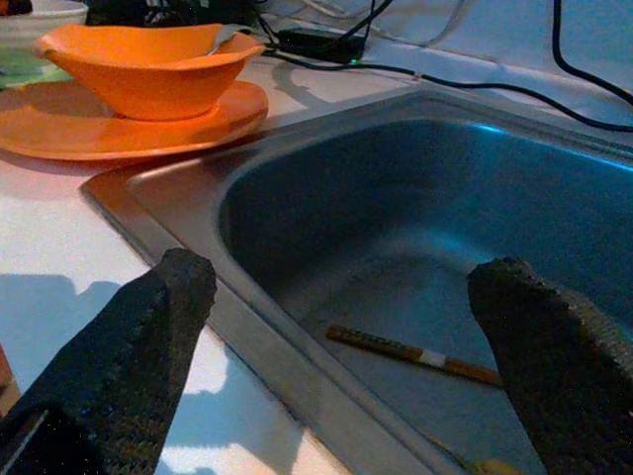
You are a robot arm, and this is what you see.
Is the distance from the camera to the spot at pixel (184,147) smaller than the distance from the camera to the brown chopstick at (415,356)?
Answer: yes
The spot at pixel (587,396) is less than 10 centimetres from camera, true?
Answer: yes
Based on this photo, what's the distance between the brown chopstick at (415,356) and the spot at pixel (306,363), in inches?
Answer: 9.7 inches
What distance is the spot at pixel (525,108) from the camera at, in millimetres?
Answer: 450 millimetres
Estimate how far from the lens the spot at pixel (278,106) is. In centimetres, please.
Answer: 40.8 centimetres
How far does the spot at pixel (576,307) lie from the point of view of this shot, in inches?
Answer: 2.8 inches
